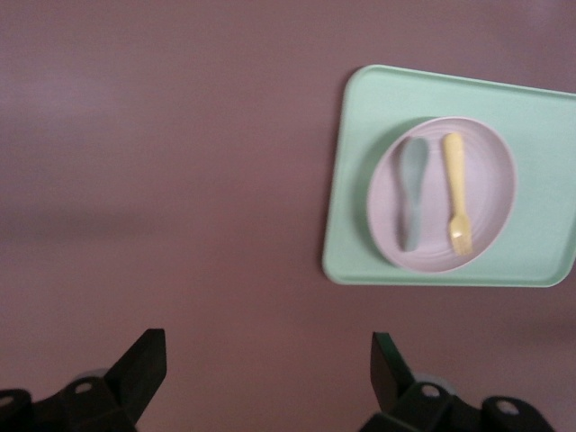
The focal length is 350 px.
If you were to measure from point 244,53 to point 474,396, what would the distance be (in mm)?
599

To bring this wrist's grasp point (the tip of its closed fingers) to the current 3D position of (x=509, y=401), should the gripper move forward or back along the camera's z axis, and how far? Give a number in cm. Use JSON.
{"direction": "back", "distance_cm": 6.8}

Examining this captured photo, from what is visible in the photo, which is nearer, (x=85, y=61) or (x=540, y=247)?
(x=85, y=61)

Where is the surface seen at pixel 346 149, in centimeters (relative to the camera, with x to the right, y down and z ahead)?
(6.5, -8.2, 40.9)

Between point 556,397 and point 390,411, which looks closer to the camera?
point 390,411

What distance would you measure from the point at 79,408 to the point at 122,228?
12.86 inches

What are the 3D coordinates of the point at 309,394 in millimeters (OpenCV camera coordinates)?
(26, 248, 493)

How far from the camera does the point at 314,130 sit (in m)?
0.40

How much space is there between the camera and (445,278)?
0.48 m

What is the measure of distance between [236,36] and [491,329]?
53.2cm

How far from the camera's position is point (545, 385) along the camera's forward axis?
22.48 inches

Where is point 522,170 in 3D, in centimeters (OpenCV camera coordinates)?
(30.9, -6.6, 46.1)

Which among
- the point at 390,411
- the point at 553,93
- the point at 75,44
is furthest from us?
the point at 553,93

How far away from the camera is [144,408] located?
0.13 m

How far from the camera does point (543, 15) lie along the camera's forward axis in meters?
0.41

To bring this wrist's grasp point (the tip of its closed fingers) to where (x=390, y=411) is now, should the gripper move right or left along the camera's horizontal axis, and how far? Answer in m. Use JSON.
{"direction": "right", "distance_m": 0.037}

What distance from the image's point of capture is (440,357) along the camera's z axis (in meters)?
0.52

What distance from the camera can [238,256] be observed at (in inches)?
16.65

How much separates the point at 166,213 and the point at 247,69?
182 mm

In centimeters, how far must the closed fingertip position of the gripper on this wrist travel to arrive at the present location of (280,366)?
33.8

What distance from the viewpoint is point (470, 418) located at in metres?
0.10

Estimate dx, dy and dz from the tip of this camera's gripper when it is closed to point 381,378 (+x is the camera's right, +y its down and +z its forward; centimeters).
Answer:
(4.5, -0.2, -3.2)

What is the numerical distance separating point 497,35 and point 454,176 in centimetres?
17.0

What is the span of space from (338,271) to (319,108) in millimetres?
202

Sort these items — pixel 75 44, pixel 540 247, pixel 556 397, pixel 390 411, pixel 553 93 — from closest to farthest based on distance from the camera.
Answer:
pixel 390 411, pixel 75 44, pixel 553 93, pixel 540 247, pixel 556 397

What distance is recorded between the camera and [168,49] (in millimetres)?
353
